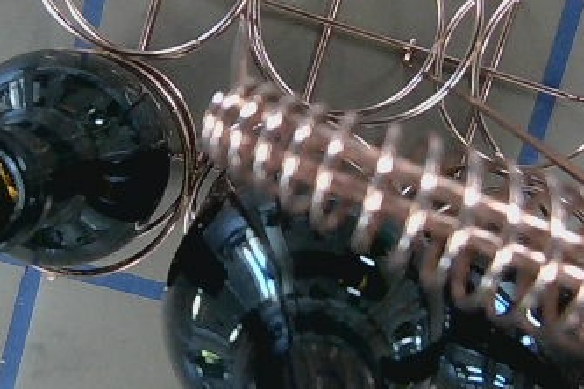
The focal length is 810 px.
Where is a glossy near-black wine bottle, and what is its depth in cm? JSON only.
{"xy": [46, 172], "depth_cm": 17.4}
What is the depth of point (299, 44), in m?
0.412
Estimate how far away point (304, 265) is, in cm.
18.6
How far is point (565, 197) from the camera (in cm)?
10.9
